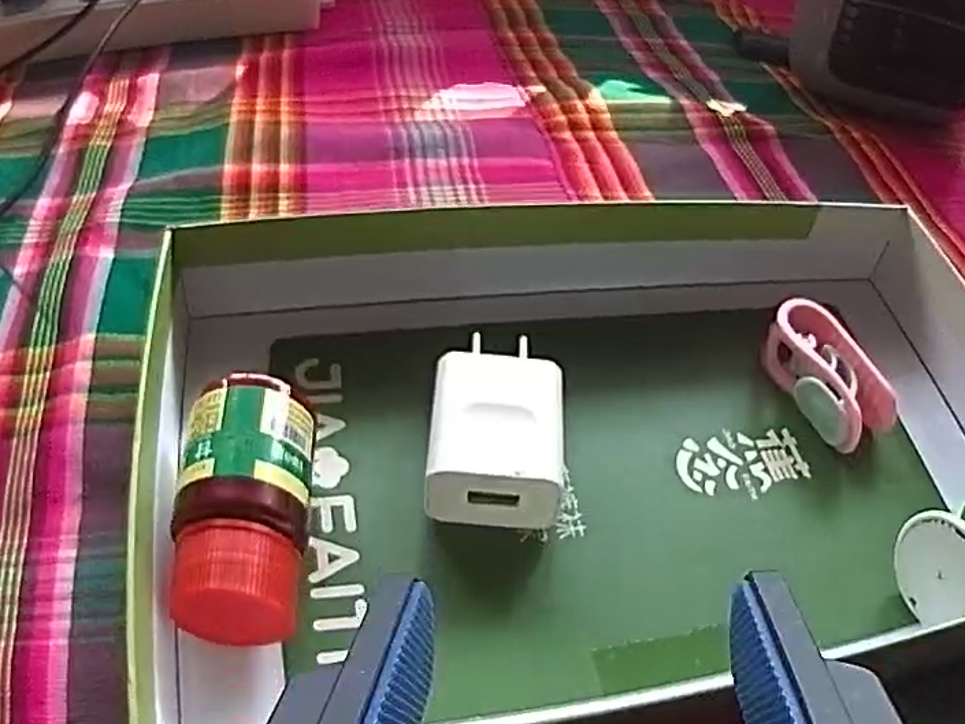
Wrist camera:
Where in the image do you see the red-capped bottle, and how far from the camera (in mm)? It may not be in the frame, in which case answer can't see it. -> (240,502), 163 millimeters
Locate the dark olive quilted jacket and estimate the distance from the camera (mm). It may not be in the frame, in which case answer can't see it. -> can't see it
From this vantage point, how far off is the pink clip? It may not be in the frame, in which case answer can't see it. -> 236 millimeters
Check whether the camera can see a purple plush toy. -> No
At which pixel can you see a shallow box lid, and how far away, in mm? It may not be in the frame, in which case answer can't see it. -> (524,256), 248 millimeters
